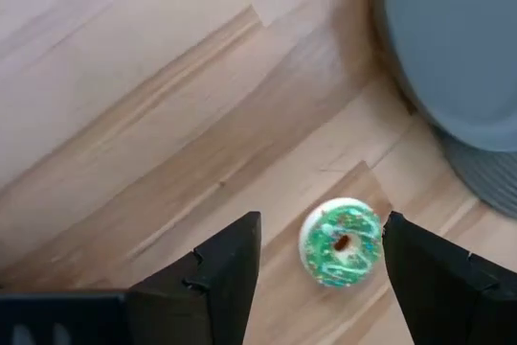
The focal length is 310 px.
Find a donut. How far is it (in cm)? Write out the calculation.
Position in the image: (340, 235)
Endpoints: (340, 198), (340, 287)
Span in the image = 287 − 198 = 89 px
Physical span ≈ 4.8 cm
Distance = focal length × physical span ÷ span in the image = 310 × 4.8 ÷ 89 = 16.7 cm
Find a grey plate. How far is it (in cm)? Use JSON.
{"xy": [500, 58], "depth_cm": 18.4}
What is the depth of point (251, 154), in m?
0.151
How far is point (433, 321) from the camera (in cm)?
7.4
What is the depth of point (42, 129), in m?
0.120
